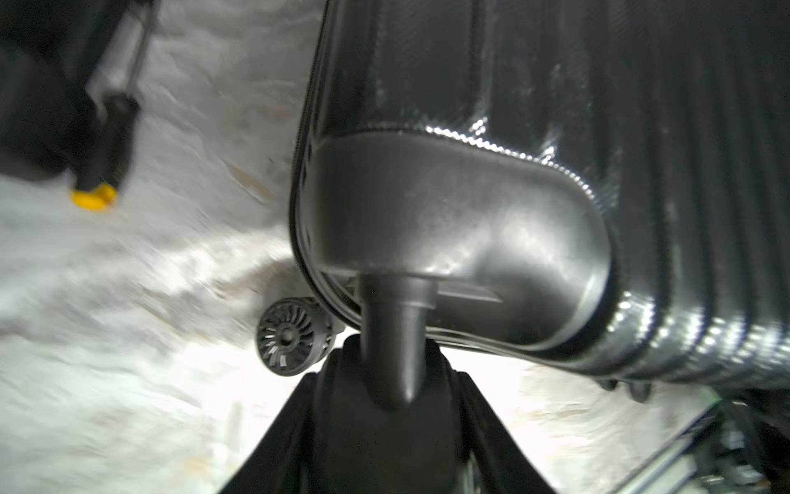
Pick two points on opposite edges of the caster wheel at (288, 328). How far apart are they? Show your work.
Actual size ≈ 5.3 cm
Opposite edges: (272, 304), (313, 364)
Apparent size = √((313 − 272)² + (364 − 304)²) = 73 px
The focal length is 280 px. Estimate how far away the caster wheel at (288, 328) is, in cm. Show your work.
Distance = focal length × actual size / apparent size = 280 × 5.3 / 73 = 20.3 cm
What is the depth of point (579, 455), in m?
0.323
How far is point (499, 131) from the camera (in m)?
0.066
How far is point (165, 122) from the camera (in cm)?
23.6
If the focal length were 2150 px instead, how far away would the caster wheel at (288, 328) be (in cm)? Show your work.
Distance = focal length × actual size / apparent size = 2150 × 5.3 / 73 = 156.1 cm
